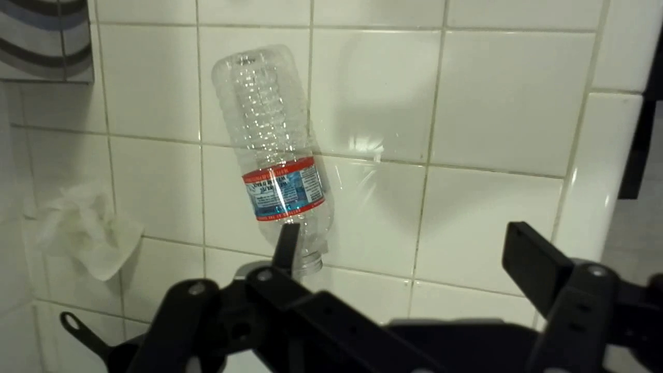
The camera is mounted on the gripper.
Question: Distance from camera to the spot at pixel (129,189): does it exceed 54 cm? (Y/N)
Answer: N.

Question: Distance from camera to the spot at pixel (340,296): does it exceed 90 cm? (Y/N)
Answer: N.

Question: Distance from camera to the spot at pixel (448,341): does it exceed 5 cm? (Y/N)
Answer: Y.

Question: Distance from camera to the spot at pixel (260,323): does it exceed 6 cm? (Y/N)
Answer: Y.

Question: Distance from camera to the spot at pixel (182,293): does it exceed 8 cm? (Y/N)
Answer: Y.

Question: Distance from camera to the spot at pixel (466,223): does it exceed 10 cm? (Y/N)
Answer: Y.

